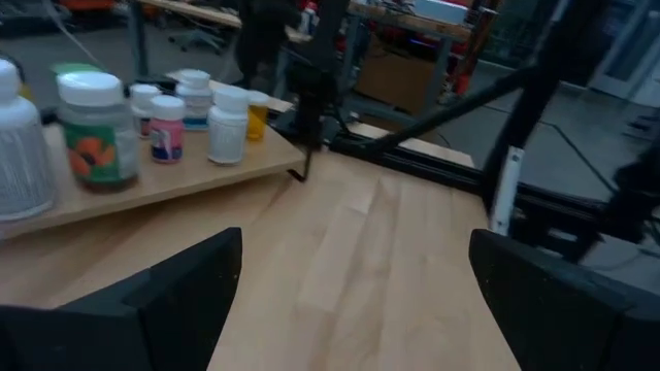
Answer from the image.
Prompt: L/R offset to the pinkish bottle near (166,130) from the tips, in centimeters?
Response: left: 21.2

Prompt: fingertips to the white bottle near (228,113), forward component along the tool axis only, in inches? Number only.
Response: 12.9

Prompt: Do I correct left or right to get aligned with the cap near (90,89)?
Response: left

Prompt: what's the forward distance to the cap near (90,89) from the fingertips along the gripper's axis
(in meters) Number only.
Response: 0.216

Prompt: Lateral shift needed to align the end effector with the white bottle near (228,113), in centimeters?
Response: left: 14.2

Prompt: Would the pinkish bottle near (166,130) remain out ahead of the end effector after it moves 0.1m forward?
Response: Yes.

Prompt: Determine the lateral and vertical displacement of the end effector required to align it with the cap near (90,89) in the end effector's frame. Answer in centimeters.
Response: left: 23.2 / up: 3.7

